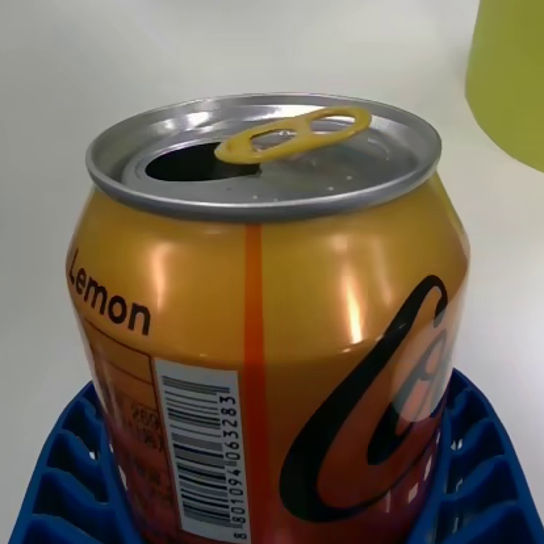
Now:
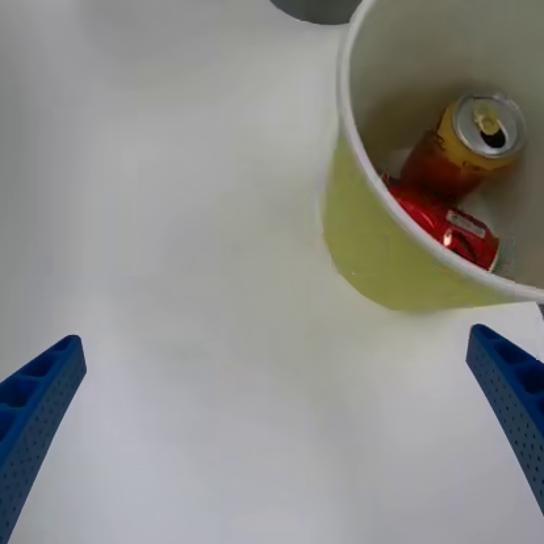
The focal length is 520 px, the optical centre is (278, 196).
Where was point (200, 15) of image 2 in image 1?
out of view
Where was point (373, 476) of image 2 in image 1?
out of view
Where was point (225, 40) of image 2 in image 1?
out of view
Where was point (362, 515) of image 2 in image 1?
out of view
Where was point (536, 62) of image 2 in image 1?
out of view
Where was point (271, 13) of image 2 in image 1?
out of view
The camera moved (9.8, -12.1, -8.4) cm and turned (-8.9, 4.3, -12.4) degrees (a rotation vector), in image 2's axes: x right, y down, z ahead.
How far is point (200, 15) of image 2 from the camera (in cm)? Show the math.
Same point in image 1: out of view, so can't triangulate
Estimated depth ≈ 56.3 cm
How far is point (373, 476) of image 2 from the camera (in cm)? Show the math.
Same point in image 1: out of view, so can't triangulate
Estimated depth ≈ 40.8 cm
